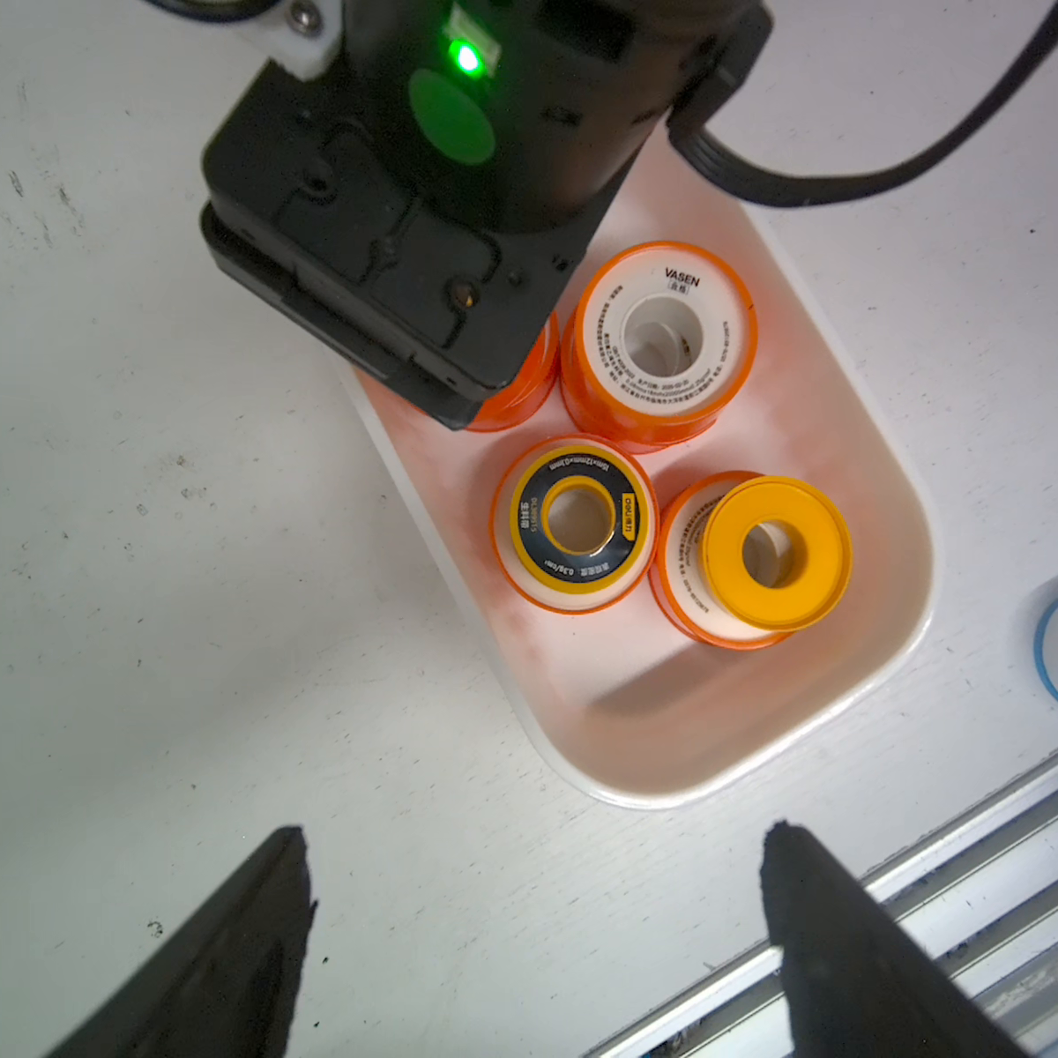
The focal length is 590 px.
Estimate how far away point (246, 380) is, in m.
0.283
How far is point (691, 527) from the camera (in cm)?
24.8
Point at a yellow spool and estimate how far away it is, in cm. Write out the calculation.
Pixel: (774, 509)
Edge pixels: (710, 519), (845, 587)
Size in the image = √((845 − 710)² + (587 − 519)²) = 151 px
Real size ≈ 5.6 cm
Depth = focal length × real size / size in the image = 590 × 5.6 / 151 = 21.9 cm
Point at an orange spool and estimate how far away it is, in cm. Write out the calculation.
Pixel: (663, 332)
Edge pixels: (576, 309), (741, 384)
Size in the image = √((741 − 576)² + (384 − 309)²) = 181 px
Real size ≈ 7.0 cm
Depth = focal length × real size / size in the image = 590 × 7.0 / 181 = 22.8 cm
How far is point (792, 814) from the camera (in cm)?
26.3
